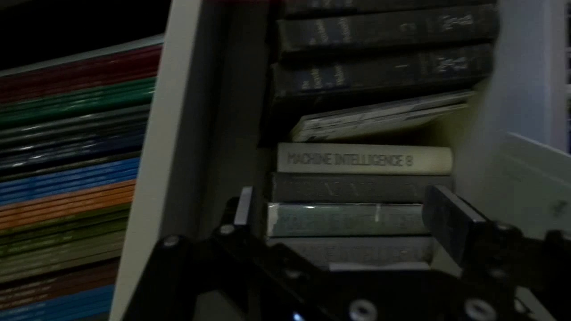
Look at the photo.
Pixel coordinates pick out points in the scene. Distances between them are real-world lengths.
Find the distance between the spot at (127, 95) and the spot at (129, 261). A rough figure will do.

Around 22 cm.

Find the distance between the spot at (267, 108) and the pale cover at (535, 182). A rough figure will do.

Around 30 cm.

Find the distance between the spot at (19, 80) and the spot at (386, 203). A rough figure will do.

Around 48 cm.

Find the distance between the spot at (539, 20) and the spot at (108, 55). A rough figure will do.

Around 49 cm.

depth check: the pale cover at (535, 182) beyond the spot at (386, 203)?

Nope.

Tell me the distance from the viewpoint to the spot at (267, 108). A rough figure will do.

Around 42 cm.

